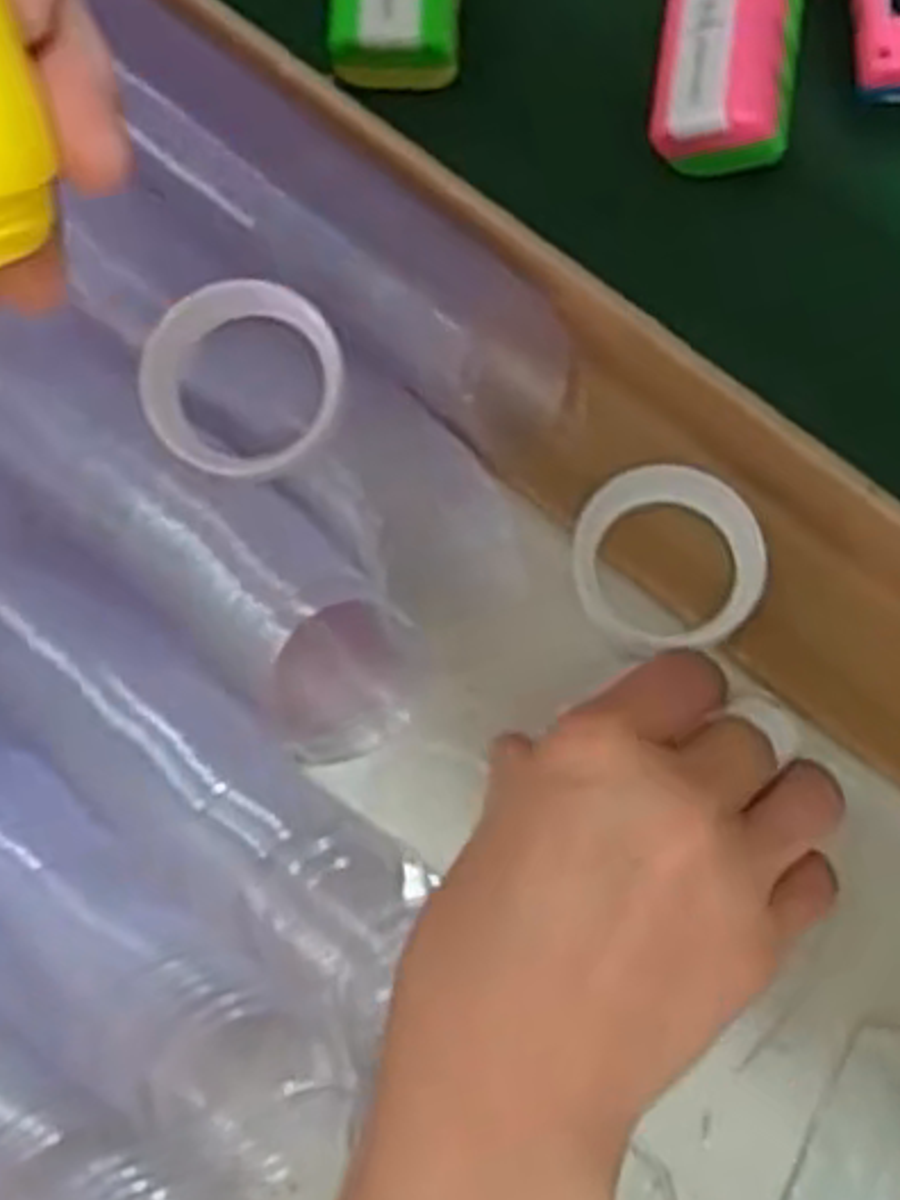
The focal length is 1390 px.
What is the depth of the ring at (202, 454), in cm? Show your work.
Edges: (136, 381), (345, 381)
Physical size ≈ 5.8 cm
Apparent size = 345 − 136 = 209 px
Depth = focal length × physical size / apparent size = 1390 × 5.8 / 209 = 38.6 cm
